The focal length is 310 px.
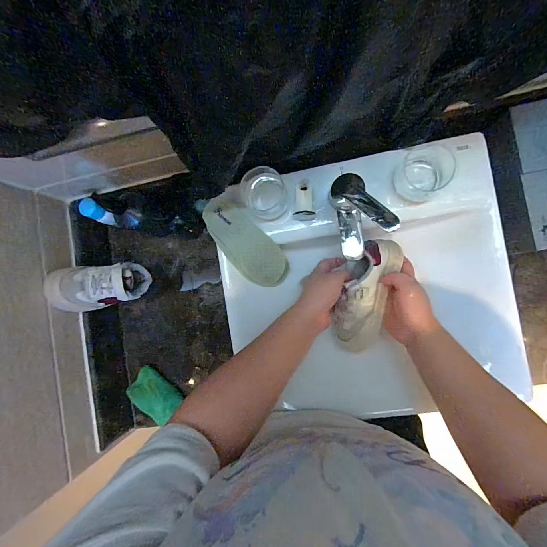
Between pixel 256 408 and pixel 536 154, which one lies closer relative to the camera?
pixel 256 408

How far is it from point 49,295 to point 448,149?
73.6 centimetres

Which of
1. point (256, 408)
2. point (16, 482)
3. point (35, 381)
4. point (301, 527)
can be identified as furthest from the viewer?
point (35, 381)

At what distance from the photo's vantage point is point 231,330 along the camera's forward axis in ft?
1.850

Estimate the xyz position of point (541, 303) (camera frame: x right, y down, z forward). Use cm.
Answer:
(53.0, 5.9, 61.8)

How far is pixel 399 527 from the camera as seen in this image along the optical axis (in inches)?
8.16

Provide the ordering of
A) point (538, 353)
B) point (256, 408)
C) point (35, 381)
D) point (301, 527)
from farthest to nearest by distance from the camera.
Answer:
point (538, 353) > point (35, 381) > point (256, 408) > point (301, 527)

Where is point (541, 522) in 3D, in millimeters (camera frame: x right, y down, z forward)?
(233, 216, 272)

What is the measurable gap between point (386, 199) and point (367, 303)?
0.183 meters

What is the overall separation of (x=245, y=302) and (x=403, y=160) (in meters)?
0.359

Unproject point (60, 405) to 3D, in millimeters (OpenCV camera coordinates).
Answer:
(-390, 242, 572)

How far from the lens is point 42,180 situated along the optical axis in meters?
0.608

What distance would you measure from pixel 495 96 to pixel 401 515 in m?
0.576

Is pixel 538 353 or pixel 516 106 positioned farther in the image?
pixel 538 353

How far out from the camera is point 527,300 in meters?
0.626

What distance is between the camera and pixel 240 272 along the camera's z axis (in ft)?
1.880

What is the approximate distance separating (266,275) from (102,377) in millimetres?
416

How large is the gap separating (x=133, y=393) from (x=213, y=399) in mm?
407

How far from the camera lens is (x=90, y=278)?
60.3cm

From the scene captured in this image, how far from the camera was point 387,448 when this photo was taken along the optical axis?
301 mm

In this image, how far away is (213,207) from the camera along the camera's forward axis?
54.4 cm

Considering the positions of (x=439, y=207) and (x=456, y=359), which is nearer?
(x=456, y=359)

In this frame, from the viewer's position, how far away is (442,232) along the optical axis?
51.9 cm
